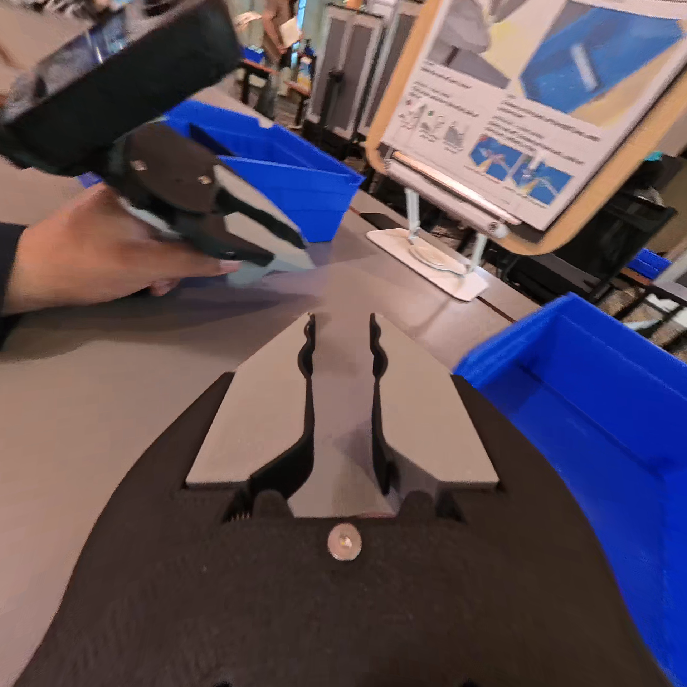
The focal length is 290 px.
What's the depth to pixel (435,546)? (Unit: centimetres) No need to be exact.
5 centimetres.
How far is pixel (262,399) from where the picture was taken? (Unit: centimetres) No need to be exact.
8 centimetres.
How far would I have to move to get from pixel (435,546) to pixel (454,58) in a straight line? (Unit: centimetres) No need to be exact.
54 centimetres.
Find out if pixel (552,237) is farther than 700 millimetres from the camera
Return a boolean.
False
